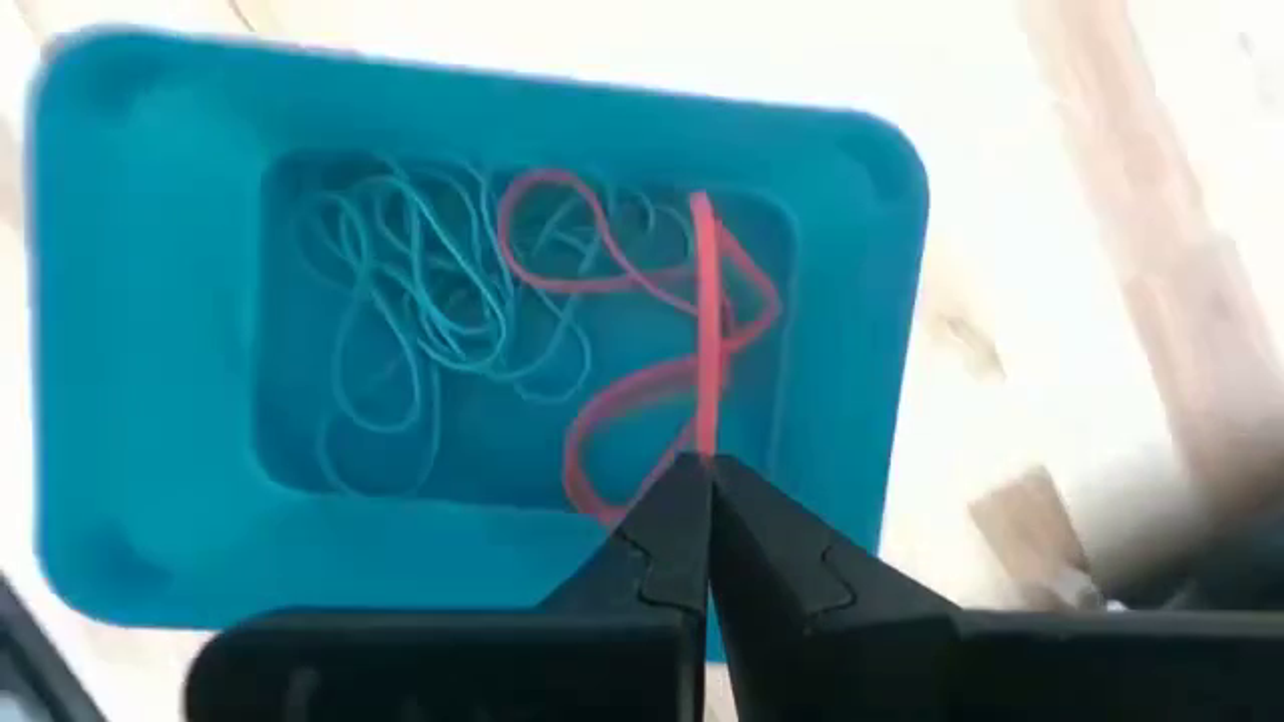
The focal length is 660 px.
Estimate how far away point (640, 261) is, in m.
0.201
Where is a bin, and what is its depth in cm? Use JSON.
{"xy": [121, 241], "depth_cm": 14.9}
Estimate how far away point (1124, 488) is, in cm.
22.1
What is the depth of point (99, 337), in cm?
14.6
